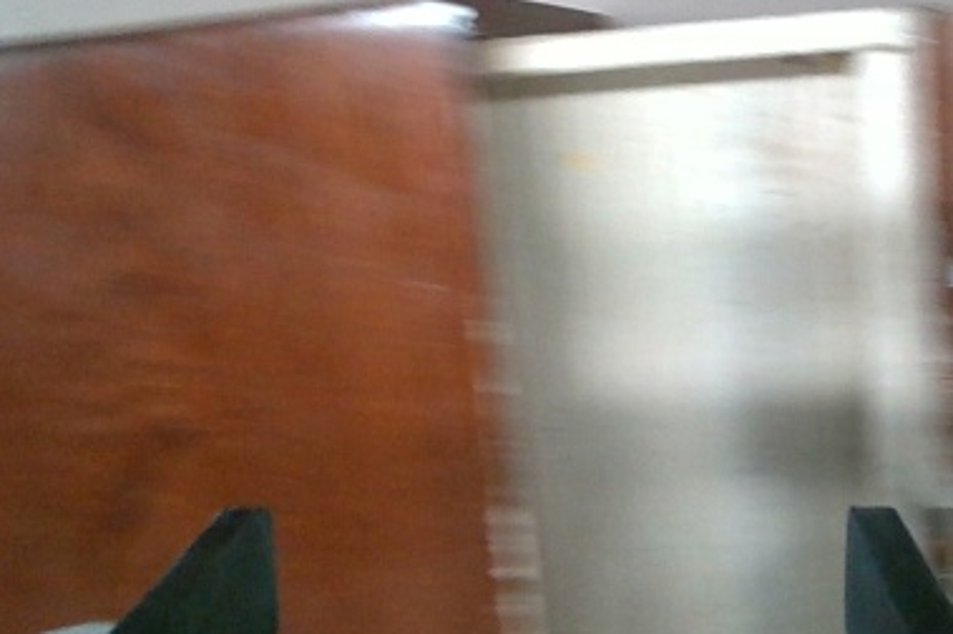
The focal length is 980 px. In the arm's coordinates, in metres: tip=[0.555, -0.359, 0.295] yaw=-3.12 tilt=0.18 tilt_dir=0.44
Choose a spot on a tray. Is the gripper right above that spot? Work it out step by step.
Tray: pixel (690, 313)
Going straight down, the gripper lands at: (672, 278)
Offset right in the picture ≈ 0.006 m
Offset up in the picture ≈ -0.012 m
Picture right, in the arm's axes = (cos(yaw), sin(yaw)) = (cos(-3.12), sin(-3.12)) = (-1.000, -0.022)
Picture up, in the arm's axes = (-sin(yaw), cos(yaw)) = (0.022, -1.000)
Move = offset right * picture right + offset up * picture up = 0.006 * (-1.000, -0.022) + (-0.012) * (0.022, -1.000) = (-0.006, 0.012) m
New position = tip + move = (0.555, -0.359) + (-0.006, 0.012) = (0.549, -0.347) m
Distance to move = sqrt((-0.006)^2 + 0.012^2) = 0.013 m
Lined up (within 0.02 m)? 0.013 < 0.02, so yes
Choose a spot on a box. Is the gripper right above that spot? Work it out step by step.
Box: pixel (137, 313)
Going straight down, the gripper lands at: (672, 278)
Offset right in the picture ≈ -0.146 m
Offset up in the picture ≈ 0.007 m (as if seen from straight overhead; perspective puts the point's pixel below the landing spot)
Picture right, in the arm's axes = (cos(yaw), sin(yaw)) = (cos(-3.12), sin(-3.12)) = (-1.000, -0.022)
Picture up, in the arm's axes = (-sin(yaw), cos(yaw)) = (0.022, -1.000)
Move = offset right * picture right + offset up * picture up = -0.146 * (-1.000, -0.022) + 0.007 * (0.022, -1.000) = (0.146, -0.004) m
New position = tip + move = (0.555, -0.359) + (0.146, -0.004) = (0.701, -0.363) m
Distance to move = sqrt(0.146^2 + (-0.004)^2) = 0.146 m
Lined up (within 0.02 m)? 0.146 >= 0.02, so no
